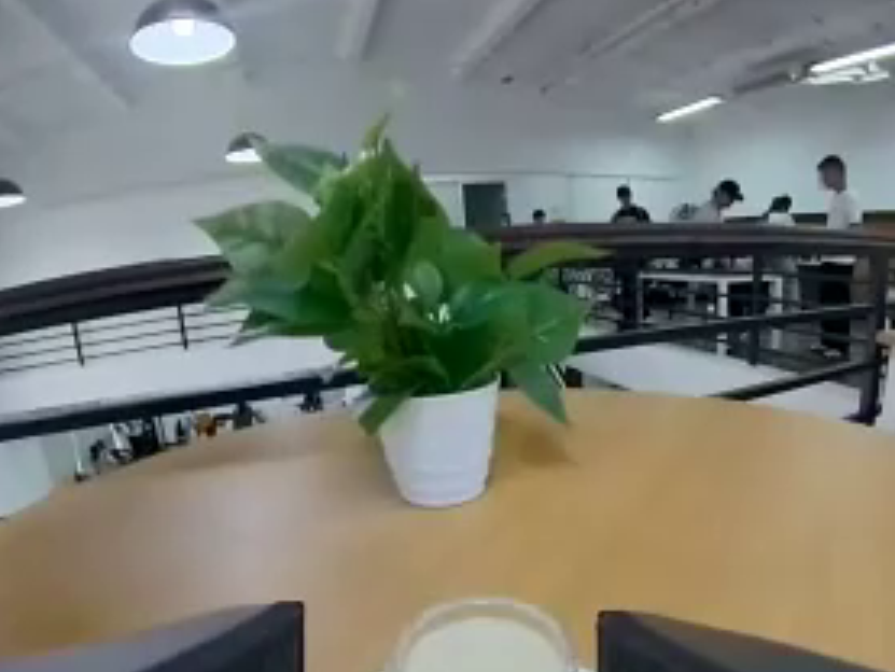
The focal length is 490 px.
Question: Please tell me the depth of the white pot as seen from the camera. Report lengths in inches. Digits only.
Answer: 13.9

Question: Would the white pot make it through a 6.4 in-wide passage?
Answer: Yes

